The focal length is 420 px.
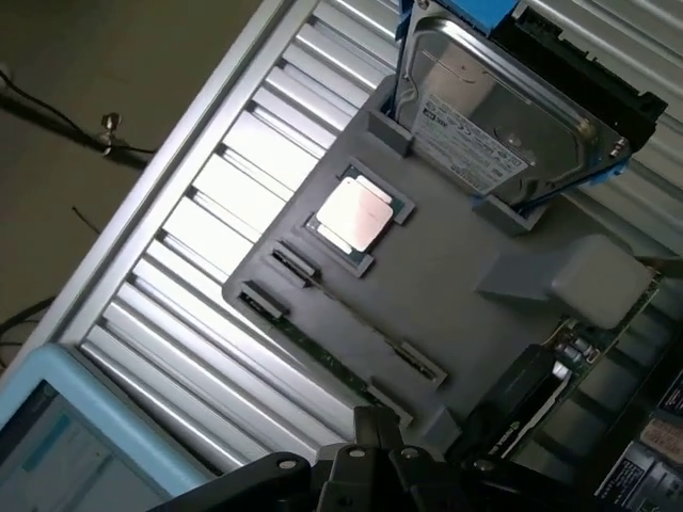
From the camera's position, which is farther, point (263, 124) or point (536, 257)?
point (263, 124)

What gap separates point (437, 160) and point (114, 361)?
0.903 feet

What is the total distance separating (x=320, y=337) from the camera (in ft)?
0.984

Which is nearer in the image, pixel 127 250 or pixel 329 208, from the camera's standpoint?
pixel 329 208

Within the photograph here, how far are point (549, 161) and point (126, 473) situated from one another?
314 mm

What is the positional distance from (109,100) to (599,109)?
47.57 inches

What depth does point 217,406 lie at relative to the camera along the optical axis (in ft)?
1.015

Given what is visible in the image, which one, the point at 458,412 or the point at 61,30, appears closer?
the point at 458,412

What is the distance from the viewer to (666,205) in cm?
29.7

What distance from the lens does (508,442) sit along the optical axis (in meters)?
0.220

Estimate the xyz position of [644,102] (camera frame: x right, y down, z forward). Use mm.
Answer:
(108, -56, 148)

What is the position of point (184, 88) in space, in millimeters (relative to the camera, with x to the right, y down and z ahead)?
(-394, -436, 1049)

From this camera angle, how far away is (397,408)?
275 mm

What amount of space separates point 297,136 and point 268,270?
0.336 feet

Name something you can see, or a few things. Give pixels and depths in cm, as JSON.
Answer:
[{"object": "processor", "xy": [358, 212], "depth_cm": 28.8}, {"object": "hard drive", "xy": [503, 117], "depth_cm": 18.1}, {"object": "ram", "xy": [327, 356], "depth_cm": 29.0}]

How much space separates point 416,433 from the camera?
29.4 cm

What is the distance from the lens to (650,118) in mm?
148

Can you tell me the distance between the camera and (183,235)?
0.314 meters
